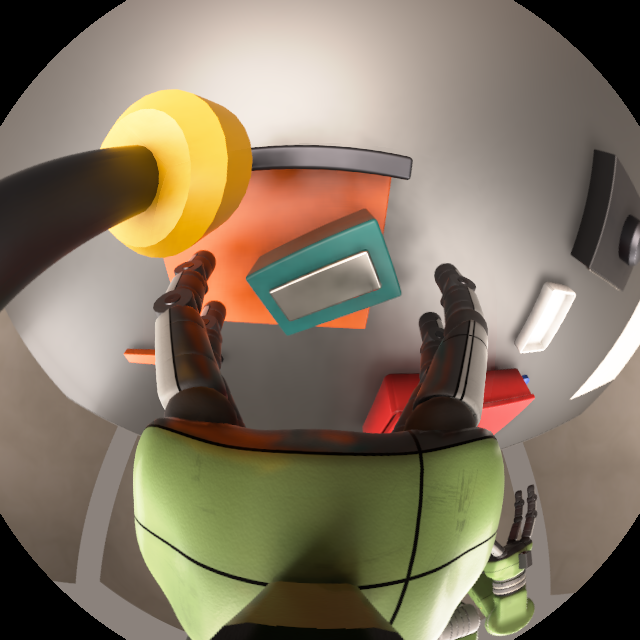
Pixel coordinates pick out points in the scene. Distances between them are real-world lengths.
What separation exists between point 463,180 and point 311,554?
187 mm

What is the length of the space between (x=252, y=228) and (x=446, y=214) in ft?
0.443

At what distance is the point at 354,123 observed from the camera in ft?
0.322

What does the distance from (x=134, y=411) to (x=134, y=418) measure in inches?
3.03

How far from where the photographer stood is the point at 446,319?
0.284ft

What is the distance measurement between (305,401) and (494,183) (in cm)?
30.3

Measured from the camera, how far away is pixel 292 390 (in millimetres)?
261

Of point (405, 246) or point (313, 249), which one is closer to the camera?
point (313, 249)

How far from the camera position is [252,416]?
1.032 feet

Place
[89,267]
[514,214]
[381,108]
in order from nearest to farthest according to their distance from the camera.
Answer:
[381,108] → [514,214] → [89,267]

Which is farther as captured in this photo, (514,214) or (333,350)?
(333,350)

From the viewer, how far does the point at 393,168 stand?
3.24 inches

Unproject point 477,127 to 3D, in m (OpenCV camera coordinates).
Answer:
(0.107, -0.130, 0.085)

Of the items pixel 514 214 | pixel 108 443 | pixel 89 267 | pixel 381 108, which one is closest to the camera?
pixel 381 108

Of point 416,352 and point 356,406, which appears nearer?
point 416,352

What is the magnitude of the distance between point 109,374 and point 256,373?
1.137ft

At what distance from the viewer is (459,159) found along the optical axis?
4.07 inches

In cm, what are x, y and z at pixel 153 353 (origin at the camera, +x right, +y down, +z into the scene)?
(-20.5, 4.1, 22.3)

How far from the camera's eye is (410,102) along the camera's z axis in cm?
8.4

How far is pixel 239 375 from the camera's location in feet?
0.815

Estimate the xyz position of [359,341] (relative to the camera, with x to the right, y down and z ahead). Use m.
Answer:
(0.037, 0.020, 0.207)

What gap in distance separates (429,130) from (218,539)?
18.8 cm

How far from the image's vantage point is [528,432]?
1.550ft
